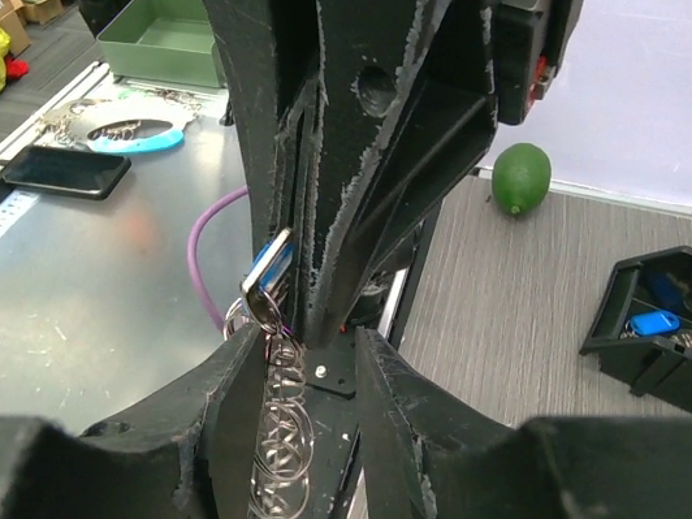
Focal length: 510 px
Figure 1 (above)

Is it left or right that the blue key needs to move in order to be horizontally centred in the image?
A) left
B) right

A

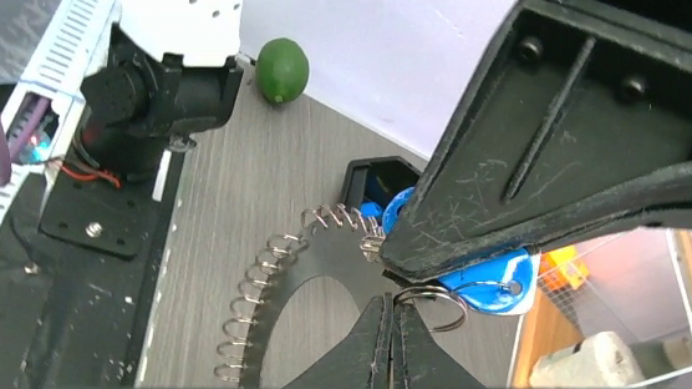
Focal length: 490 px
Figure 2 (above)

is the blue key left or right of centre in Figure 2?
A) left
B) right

B

